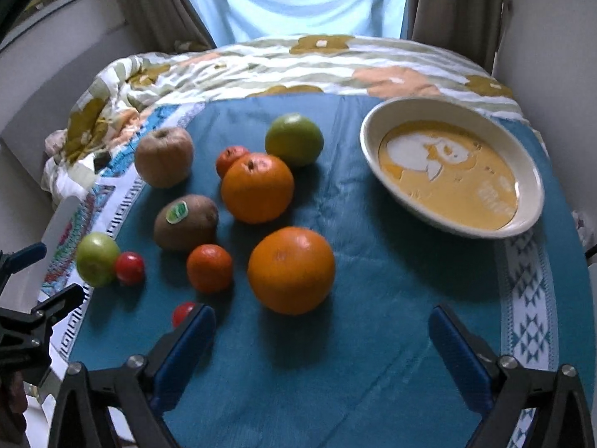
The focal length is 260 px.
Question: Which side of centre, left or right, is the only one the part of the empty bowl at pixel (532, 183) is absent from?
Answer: Left

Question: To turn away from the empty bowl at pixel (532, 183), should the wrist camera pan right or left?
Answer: Left

